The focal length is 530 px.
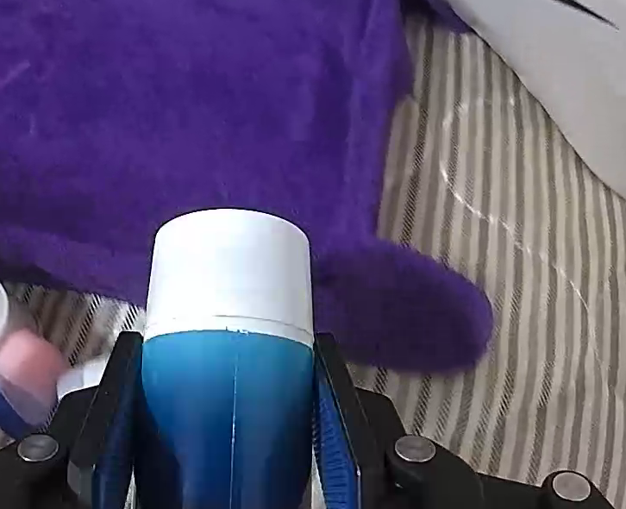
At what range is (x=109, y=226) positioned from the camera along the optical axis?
20.3 centimetres

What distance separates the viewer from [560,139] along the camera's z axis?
23.1 cm

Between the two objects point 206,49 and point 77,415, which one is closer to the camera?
point 77,415

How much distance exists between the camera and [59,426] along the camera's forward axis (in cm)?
7.6

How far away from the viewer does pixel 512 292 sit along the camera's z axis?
19.9 centimetres

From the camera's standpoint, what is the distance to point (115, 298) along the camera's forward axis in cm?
18.5

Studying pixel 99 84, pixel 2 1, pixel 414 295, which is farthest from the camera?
pixel 2 1

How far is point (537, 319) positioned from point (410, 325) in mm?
64

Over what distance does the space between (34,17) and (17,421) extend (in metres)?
0.24

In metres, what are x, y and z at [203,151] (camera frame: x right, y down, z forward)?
(-0.046, -0.044, 0.219)

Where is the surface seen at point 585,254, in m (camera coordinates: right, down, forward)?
(0.117, 0.002, 0.206)

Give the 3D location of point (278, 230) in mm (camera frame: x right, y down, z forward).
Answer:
(-7, -5, 104)

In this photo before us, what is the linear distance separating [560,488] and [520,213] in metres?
0.16

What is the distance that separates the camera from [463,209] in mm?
214

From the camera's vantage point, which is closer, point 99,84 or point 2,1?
point 99,84

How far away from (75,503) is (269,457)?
0.113ft

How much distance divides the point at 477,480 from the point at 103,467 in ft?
0.18

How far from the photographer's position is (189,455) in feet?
0.28

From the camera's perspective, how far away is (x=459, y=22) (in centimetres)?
25.3

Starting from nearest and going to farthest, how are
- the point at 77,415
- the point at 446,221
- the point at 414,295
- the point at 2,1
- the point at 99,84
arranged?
the point at 77,415
the point at 414,295
the point at 446,221
the point at 99,84
the point at 2,1

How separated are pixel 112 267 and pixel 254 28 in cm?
15.3

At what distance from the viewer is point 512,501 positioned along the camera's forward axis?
0.242 ft

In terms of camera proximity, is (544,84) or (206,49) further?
(206,49)
